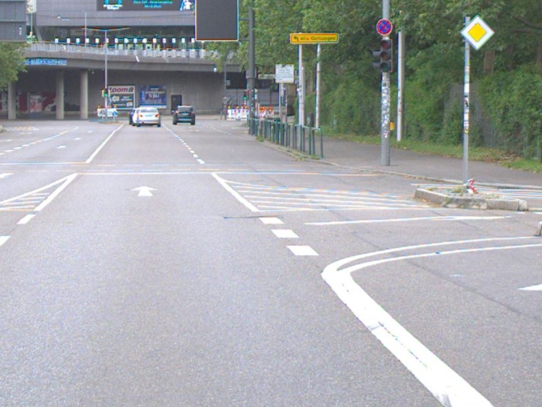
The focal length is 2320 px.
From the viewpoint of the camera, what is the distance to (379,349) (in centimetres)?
1467

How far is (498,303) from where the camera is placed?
18.3 metres

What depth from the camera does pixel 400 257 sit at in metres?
23.3

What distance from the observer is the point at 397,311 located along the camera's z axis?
56.8 feet

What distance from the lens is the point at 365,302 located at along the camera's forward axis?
17979 millimetres

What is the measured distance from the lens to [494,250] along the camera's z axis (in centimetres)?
2501

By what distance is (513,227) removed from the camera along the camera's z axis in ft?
95.6

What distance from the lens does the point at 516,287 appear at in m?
19.8

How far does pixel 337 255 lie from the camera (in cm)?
2346
